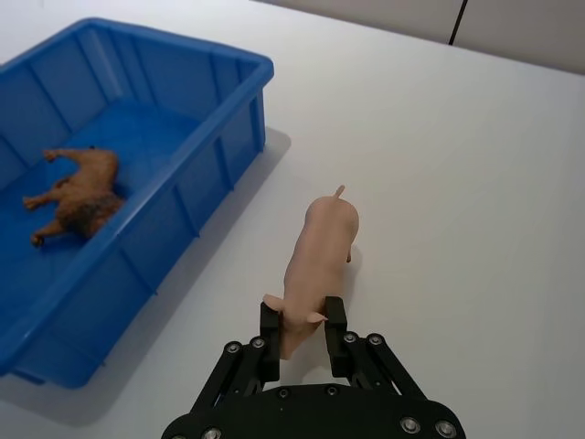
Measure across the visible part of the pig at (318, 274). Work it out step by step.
True span: about 3.1 cm
Edge pixels: (290, 260), (343, 287)
Apparent span = sqrt((343 - 290)^2 + (287 - 260)^2) = 59 px
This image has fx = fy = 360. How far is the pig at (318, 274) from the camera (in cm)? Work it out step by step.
Depth = focal length * true span / apparent span = 360 * 3.1 / 59 = 18.9 cm
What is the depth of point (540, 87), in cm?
35.0
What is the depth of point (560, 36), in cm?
35.6
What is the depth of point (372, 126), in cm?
31.8
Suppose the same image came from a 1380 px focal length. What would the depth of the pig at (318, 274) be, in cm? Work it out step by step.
Depth = focal length * true span / apparent span = 1380 * 3.1 / 59 = 72.5 cm
